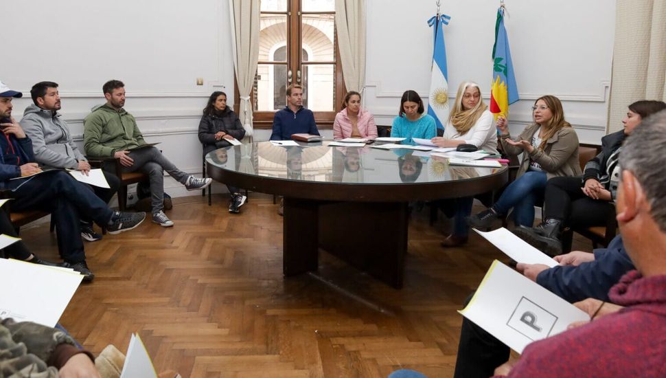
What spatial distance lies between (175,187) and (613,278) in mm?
4808

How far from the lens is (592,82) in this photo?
440 cm

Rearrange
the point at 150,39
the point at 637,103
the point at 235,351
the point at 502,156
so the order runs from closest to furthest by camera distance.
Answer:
the point at 235,351
the point at 637,103
the point at 502,156
the point at 150,39

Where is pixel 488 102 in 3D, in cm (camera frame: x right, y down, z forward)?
(164, -92, 532)

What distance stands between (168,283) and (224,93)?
2.90 metres

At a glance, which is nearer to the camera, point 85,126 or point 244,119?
point 85,126

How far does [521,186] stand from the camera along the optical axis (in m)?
3.45

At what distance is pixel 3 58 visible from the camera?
4.16 metres

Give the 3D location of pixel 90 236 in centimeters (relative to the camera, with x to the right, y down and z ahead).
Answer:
(-182, 35, 378)

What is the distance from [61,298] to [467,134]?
3408 mm

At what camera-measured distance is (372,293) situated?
9.42 feet

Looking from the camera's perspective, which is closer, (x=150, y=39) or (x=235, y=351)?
(x=235, y=351)

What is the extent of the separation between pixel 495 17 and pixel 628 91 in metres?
1.95

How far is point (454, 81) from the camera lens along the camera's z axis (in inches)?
215

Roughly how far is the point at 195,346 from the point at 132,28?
382cm

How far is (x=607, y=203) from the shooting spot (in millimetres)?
2955

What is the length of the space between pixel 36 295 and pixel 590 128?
14.6 ft

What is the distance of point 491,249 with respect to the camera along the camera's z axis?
372cm

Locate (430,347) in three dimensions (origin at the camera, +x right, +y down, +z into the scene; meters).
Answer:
(0.44, 0.71, 2.26)

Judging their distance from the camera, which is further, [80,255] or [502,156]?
[502,156]

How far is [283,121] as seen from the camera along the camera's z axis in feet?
17.1

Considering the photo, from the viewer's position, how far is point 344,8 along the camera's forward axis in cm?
559

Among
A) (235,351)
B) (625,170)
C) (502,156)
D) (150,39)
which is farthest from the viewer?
(150,39)
